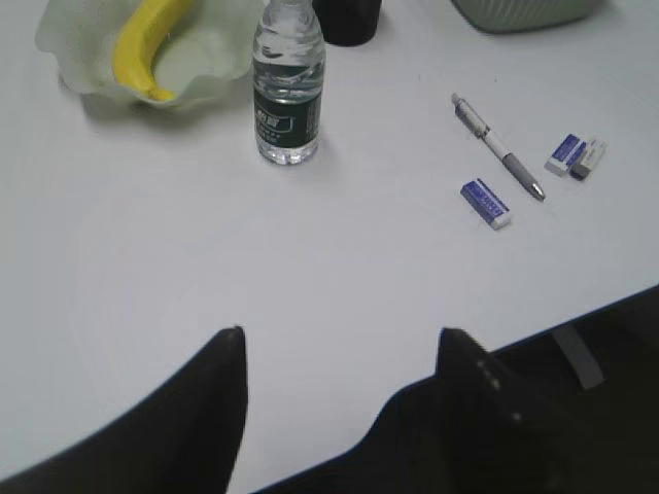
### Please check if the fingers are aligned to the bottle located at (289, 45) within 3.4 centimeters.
nope

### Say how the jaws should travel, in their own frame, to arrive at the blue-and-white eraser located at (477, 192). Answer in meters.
right: 0.130 meters, down: 0.060 meters and forward: 0.346 meters

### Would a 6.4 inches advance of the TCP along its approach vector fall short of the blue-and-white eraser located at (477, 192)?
yep

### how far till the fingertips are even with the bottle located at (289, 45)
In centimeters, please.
30.0 centimeters

